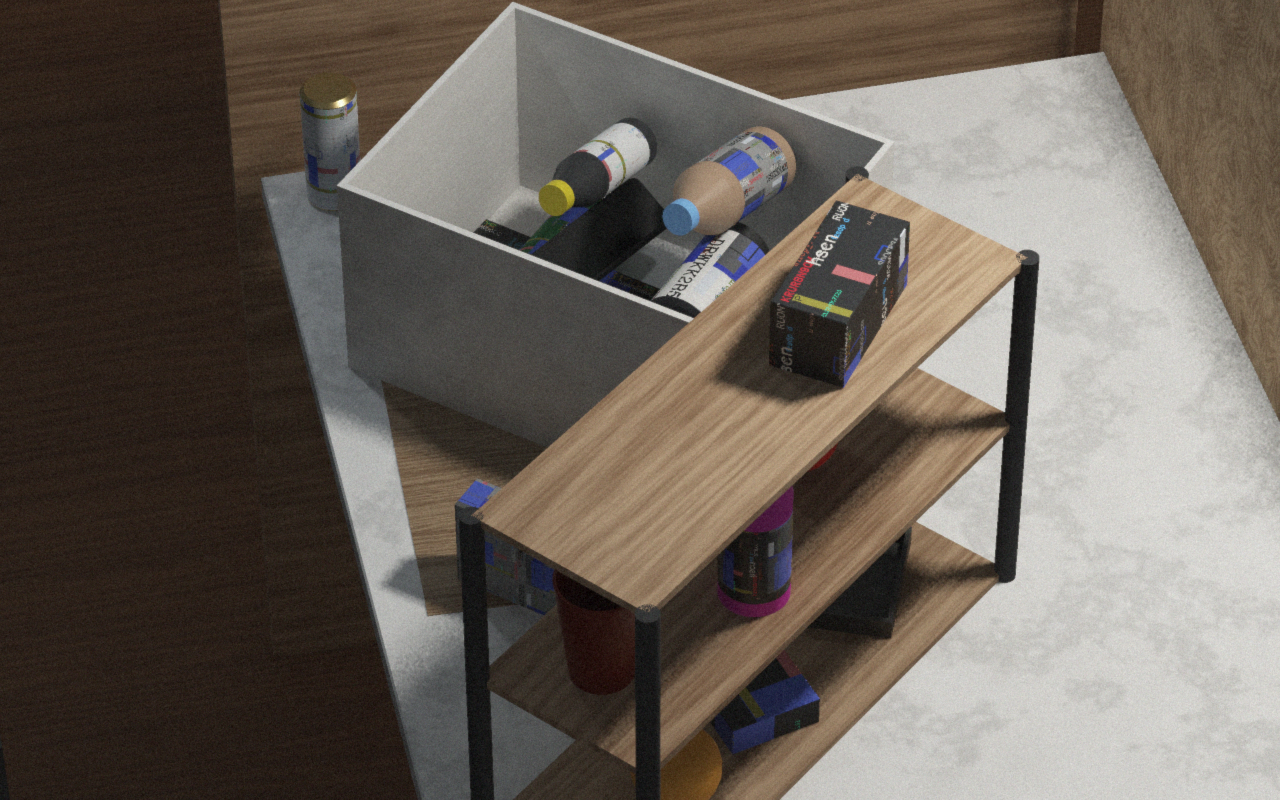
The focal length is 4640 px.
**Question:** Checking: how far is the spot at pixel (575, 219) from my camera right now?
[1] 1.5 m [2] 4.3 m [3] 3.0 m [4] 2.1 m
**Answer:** [2]

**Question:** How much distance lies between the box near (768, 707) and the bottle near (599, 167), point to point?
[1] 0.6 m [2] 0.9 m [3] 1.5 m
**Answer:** [1]

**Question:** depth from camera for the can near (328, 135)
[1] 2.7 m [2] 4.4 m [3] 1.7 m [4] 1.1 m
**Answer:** [2]

